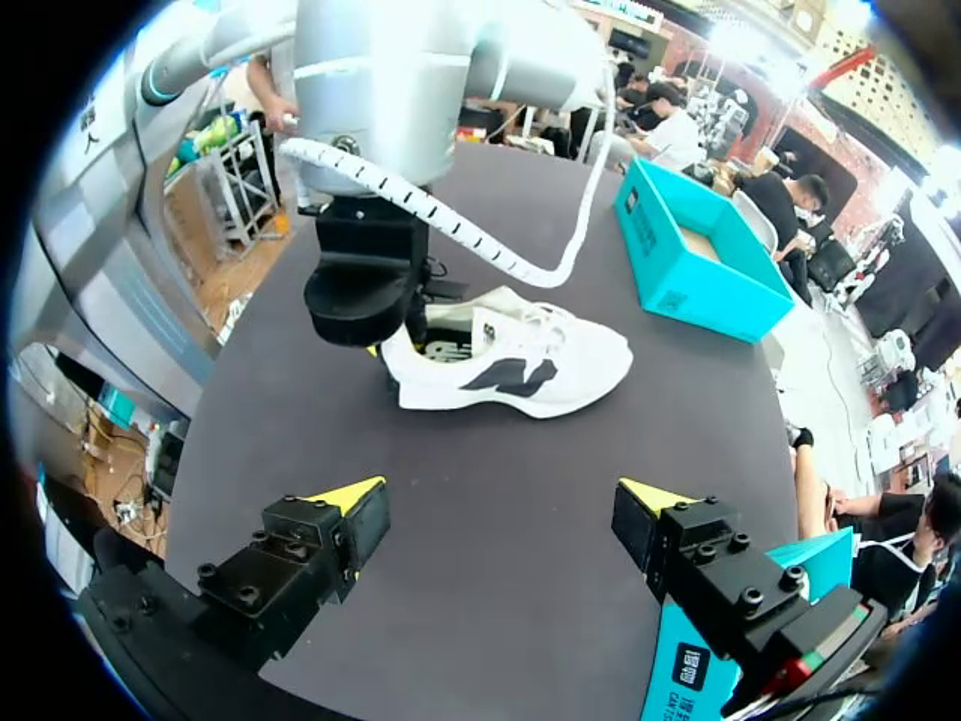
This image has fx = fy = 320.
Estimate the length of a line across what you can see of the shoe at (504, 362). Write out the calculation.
Real size ≈ 12.1 cm
Opposite edges: (502, 403), (510, 291)
Size in pixels = √((510 - 502)² + (403 - 291)²) = 112 px
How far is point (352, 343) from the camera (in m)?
0.18
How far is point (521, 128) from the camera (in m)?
2.10
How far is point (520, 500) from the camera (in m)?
0.32
